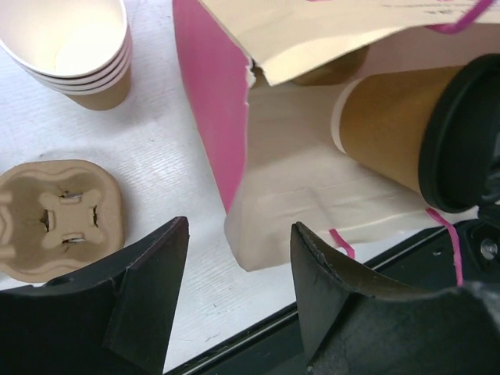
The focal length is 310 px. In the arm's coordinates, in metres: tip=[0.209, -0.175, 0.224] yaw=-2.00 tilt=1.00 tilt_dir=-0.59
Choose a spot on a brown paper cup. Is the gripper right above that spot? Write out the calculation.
Brown paper cup: at (383, 111)
Going straight down, the gripper lands at: (200, 222)
Offset right in the picture: about 0.089 m
Offset up in the picture: about 0.068 m
Picture right, in the arm's axes = (cos(yaw), sin(yaw)) = (cos(-2.00), sin(-2.00)) = (-0.416, -0.909)
Picture up, in the arm's axes = (-sin(yaw), cos(yaw)) = (0.909, -0.416)
Move = offset right * picture right + offset up * picture up = 0.089 * (-0.416, -0.909) + 0.068 * (0.909, -0.416) = (0.025, -0.109) m
Goal = tip + move = (0.209, -0.175) + (0.025, -0.109) = (0.234, -0.284) m
Distance to move = sqrt(0.025^2 + (-0.109)^2) = 0.112 m
Lined up (within 0.02 m)? 0.112 >= 0.02, so no
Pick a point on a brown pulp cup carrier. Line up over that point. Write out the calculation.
Brown pulp cup carrier: at (61, 207)
Going straight down, the gripper lands at: (200, 222)
Offset right in the picture: about -0.140 m
Offset up in the picture: about 0.014 m
Picture right, in the arm's axes = (cos(yaw), sin(yaw)) = (cos(-2.00), sin(-2.00)) = (-0.416, -0.909)
Picture up, in the arm's axes = (-sin(yaw), cos(yaw)) = (0.909, -0.416)
Move = offset right * picture right + offset up * picture up = -0.140 * (-0.416, -0.909) + 0.014 * (0.909, -0.416) = (0.071, 0.121) m
Goal = tip + move = (0.209, -0.175) + (0.071, 0.121) = (0.280, -0.054) m
Distance to move = sqrt(0.071^2 + 0.121^2) = 0.140 m
Already lined up (within 0.02 m)? 0.140 >= 0.02, so no
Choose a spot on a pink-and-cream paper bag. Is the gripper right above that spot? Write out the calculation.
Pink-and-cream paper bag: at (282, 173)
Going straight down, the gripper lands at: (200, 222)
Offset right in the picture: about 0.049 m
Offset up in the picture: about 0.038 m
Picture right, in the arm's axes = (cos(yaw), sin(yaw)) = (cos(-2.00), sin(-2.00)) = (-0.416, -0.909)
Picture up, in the arm's axes = (-sin(yaw), cos(yaw)) = (0.909, -0.416)
Move = offset right * picture right + offset up * picture up = 0.049 * (-0.416, -0.909) + 0.038 * (0.909, -0.416) = (0.014, -0.060) m
Goal = tip + move = (0.209, -0.175) + (0.014, -0.060) = (0.223, -0.235) m
Distance to move = sqrt(0.014^2 + (-0.060)^2) = 0.062 m
Lined up (within 0.02 m)? 0.062 >= 0.02, so no
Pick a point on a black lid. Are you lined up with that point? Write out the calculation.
Black lid: at (458, 162)
Going straight down, the gripper lands at: (200, 222)
Offset right in the picture: about 0.103 m
Offset up in the picture: about 0.032 m
Picture right, in the arm's axes = (cos(yaw), sin(yaw)) = (cos(-2.00), sin(-2.00)) = (-0.416, -0.909)
Picture up, in the arm's axes = (-sin(yaw), cos(yaw)) = (0.909, -0.416)
Move = offset right * picture right + offset up * picture up = 0.103 * (-0.416, -0.909) + 0.032 * (0.909, -0.416) = (-0.014, -0.107) m
Goal = tip + move = (0.209, -0.175) + (-0.014, -0.107) = (0.195, -0.282) m
Distance to move = sqrt((-0.014)^2 + (-0.107)^2) = 0.108 m
Lined up (within 0.02 m)? 0.108 >= 0.02, so no
